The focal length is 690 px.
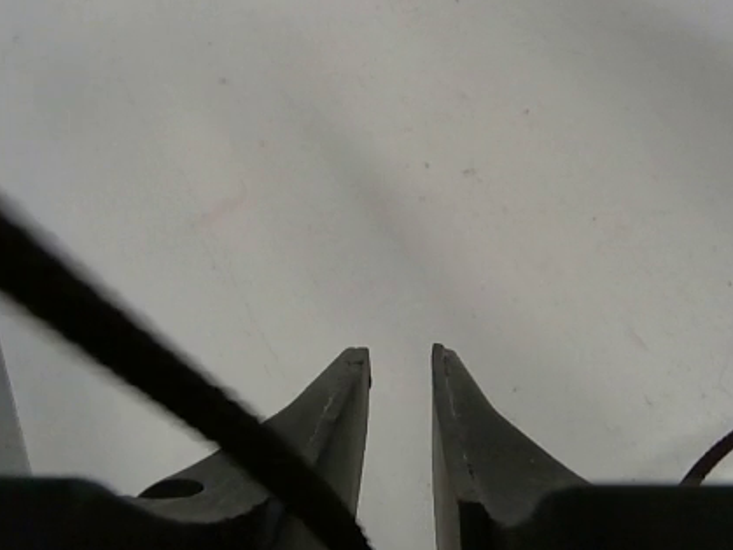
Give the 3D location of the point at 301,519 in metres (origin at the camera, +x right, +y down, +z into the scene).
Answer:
(-0.007, 0.026, 0.074)

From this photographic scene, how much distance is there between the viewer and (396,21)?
369 millimetres

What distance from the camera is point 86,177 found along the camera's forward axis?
337 millimetres

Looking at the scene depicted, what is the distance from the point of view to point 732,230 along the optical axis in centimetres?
26.0

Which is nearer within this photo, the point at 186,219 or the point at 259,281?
the point at 259,281

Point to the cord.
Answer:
(77, 316)

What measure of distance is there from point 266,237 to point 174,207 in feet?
0.163

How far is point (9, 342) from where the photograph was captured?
288mm

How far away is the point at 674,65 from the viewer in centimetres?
31.7

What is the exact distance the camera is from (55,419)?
0.263m

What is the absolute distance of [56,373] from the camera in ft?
0.901

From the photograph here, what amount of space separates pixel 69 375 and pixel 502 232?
0.180m

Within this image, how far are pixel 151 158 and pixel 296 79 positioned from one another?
0.082 meters

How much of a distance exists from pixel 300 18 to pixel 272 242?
0.510ft

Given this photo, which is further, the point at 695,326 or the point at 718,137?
the point at 718,137

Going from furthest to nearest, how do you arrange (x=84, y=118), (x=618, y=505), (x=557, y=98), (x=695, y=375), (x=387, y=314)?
(x=84, y=118) → (x=557, y=98) → (x=387, y=314) → (x=695, y=375) → (x=618, y=505)

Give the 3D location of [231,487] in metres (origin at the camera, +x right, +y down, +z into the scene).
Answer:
(-0.015, 0.023, 0.076)

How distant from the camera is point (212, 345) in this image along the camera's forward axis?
270 mm
